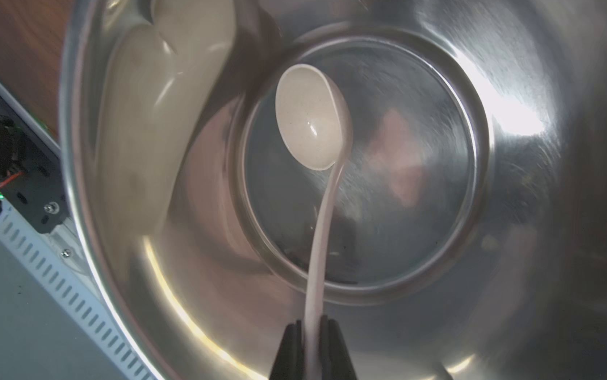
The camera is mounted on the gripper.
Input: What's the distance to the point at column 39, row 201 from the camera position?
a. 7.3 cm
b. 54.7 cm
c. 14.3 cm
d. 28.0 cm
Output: d
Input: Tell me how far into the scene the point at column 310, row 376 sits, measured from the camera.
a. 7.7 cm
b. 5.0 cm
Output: a
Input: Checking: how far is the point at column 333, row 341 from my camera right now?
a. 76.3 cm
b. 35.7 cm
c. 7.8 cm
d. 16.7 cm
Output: c
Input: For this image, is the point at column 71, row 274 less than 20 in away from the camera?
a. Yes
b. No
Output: a
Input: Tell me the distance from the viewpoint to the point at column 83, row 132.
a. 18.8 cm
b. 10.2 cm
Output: b
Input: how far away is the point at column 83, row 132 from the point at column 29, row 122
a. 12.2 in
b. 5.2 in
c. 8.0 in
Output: a
